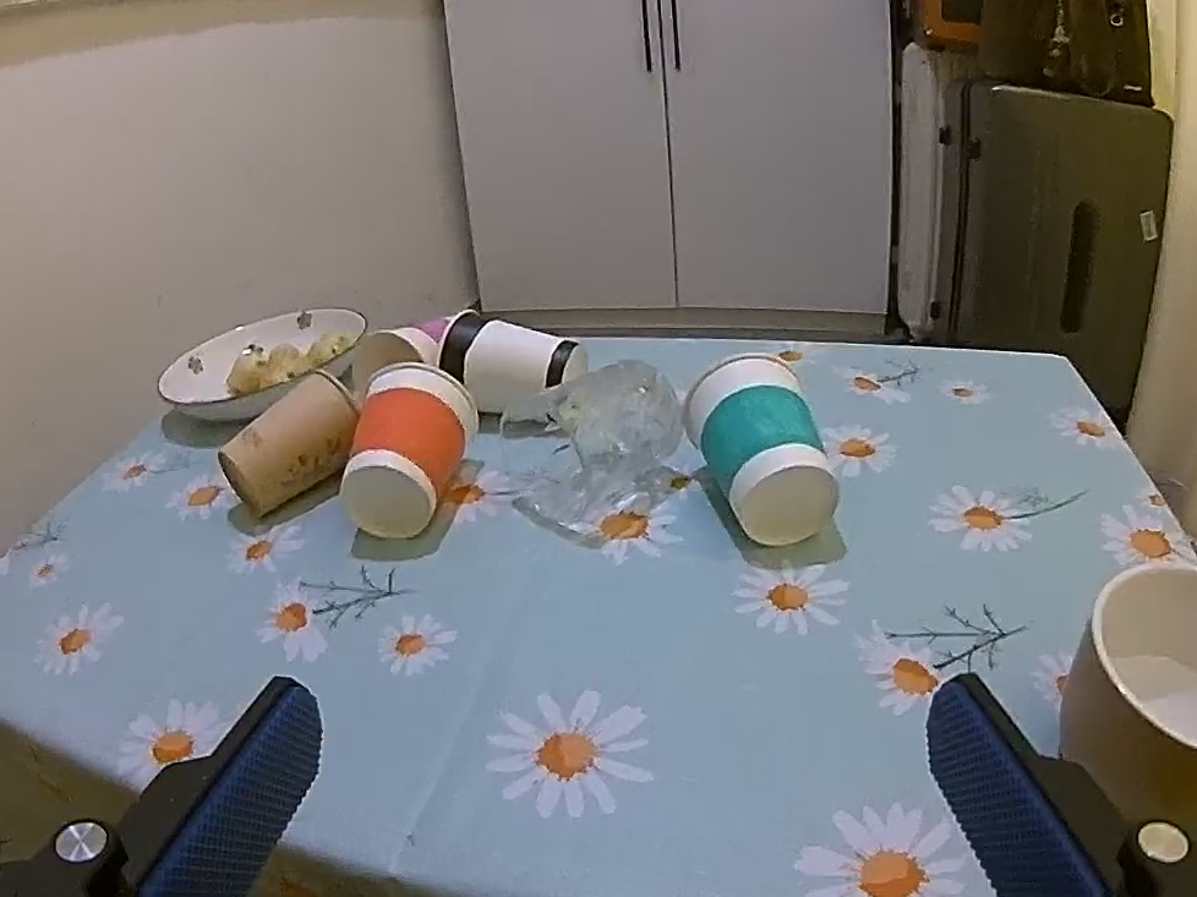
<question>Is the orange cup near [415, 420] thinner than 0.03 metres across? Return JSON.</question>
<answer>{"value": false}</answer>
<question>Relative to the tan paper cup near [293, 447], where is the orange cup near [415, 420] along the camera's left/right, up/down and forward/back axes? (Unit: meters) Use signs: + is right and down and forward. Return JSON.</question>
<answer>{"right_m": 0.087, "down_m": -0.014, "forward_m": -0.017}</answer>
